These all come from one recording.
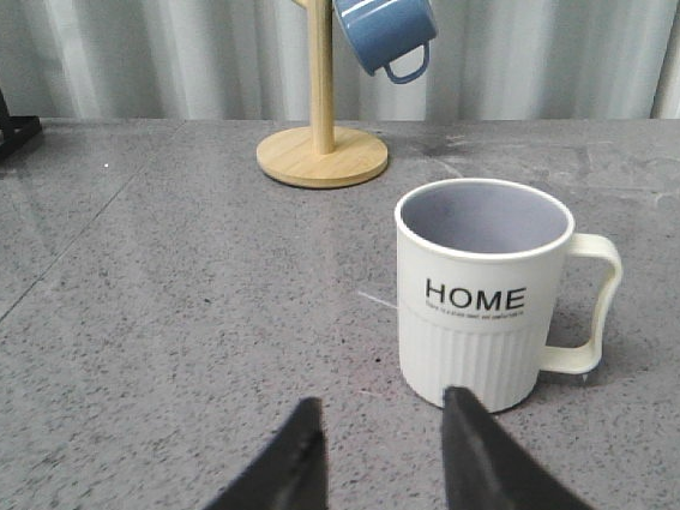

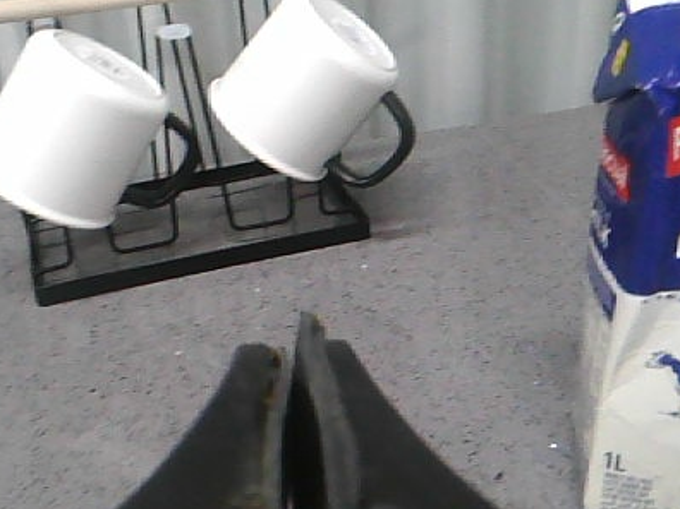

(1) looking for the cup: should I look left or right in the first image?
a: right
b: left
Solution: a: right
